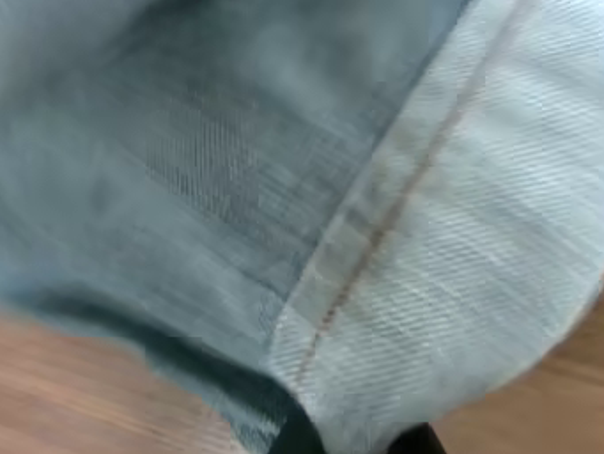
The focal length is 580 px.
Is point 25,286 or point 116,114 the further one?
point 25,286

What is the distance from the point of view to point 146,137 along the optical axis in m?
0.15

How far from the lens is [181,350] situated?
15.6cm

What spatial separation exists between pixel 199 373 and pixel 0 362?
0.08 meters

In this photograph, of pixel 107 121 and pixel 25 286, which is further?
pixel 25 286

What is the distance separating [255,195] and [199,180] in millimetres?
17

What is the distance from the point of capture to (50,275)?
6.81 inches

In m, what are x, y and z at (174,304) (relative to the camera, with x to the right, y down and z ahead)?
(-0.032, 0.020, 0.154)

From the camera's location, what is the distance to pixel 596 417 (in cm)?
11.4

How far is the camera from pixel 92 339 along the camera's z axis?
170 millimetres

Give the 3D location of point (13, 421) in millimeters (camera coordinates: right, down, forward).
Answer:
(-89, 60, 193)

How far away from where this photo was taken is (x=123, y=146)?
156mm

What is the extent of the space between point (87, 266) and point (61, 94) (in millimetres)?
48

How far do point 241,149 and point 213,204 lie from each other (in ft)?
0.05

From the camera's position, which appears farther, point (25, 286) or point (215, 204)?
point (25, 286)

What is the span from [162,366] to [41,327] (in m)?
0.04

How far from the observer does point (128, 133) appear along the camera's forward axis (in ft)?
0.51

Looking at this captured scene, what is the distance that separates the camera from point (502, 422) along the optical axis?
4.86 inches

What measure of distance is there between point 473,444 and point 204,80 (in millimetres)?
106

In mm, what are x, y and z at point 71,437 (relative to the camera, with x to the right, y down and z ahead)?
(-68, 62, 182)

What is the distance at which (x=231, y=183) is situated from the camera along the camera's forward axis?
142mm
